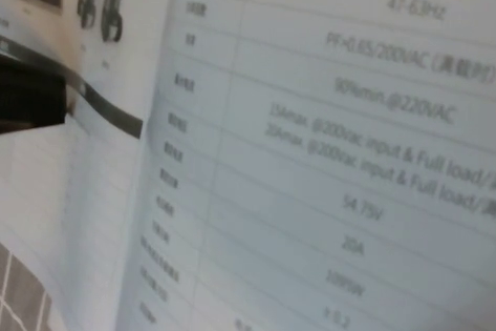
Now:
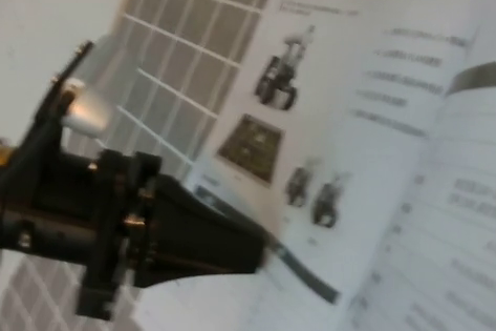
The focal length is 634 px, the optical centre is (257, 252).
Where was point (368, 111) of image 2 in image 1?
out of view
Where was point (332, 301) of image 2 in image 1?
[138, 132]
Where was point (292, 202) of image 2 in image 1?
[84, 23]
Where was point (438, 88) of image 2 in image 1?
out of view
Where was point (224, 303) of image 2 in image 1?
[42, 167]
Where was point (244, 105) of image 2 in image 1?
out of view
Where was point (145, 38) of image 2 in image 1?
out of view
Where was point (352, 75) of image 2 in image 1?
out of view
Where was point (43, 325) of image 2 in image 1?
out of view
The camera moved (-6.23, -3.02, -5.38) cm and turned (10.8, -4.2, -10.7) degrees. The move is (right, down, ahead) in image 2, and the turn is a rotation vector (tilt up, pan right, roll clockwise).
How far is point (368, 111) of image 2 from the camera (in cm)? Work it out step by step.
In image 1: out of view, so can't triangulate
Depth by eye ≈ 33.4 cm
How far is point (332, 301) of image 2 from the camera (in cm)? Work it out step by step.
In image 1: (138, 132)
Lens distortion: small
With the camera's turn undone = (138, 132) rotated by (-10.8, 4.2, 10.7) degrees = (200, 238)
Parallax in x = 200 − 332 = -132 px
Pixels from centre = 200 − 257 = -57 px
Depth = (focal length × move right − pixels from centre × move ahead) / parallax = (634 × (-6.23) − (-57) × (-5.38)) / (-132) = (-3949.82 − 306.66) / (-132) = -4256.48 / (-132) = 32.2 cm
